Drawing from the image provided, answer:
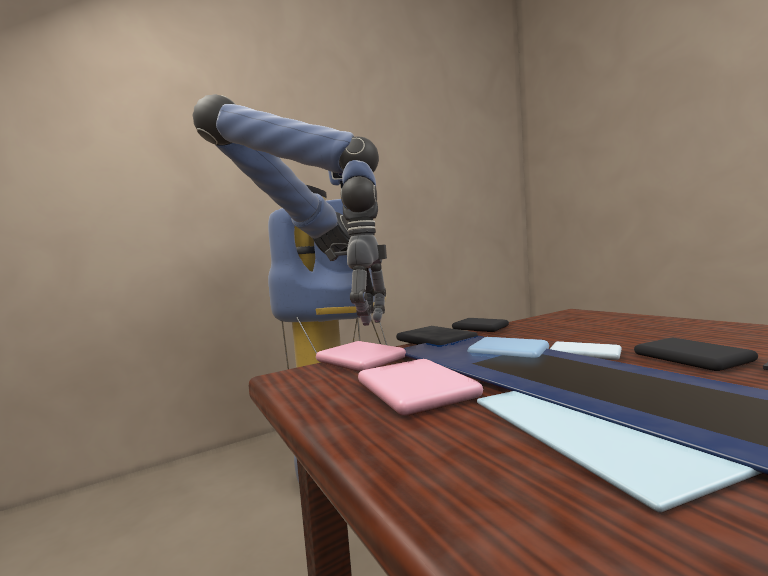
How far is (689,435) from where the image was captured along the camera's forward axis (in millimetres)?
390

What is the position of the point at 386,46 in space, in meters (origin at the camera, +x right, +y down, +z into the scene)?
(0.016, -1.592, 2.539)

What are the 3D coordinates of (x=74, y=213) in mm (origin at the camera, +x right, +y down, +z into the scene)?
(-1399, -337, 1741)

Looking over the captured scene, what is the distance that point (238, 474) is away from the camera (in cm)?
179.6

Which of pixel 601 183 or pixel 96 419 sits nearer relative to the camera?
pixel 96 419

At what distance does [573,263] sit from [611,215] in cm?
44.0

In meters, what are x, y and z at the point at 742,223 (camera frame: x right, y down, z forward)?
(1.946, -0.350, 2.090)

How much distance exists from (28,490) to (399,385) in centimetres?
207.2

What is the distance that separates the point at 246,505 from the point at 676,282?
2.668 meters

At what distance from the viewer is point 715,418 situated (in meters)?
0.421

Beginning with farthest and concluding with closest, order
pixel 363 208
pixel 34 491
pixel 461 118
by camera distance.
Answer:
pixel 461 118
pixel 34 491
pixel 363 208

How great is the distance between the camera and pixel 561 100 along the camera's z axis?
2.901 m

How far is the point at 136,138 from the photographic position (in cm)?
185.2

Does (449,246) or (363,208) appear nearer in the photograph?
(363,208)

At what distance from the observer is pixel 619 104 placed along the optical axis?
255.7cm

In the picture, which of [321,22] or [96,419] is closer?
[96,419]

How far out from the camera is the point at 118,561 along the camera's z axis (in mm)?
1303

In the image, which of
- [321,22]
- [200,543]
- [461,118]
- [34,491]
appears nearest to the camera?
[200,543]

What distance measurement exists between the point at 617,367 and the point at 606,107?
2.688 metres

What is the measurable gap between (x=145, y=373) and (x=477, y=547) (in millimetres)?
2055

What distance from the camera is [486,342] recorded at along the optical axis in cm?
79.9

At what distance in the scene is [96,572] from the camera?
126.1cm

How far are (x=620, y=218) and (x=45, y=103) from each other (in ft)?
10.657
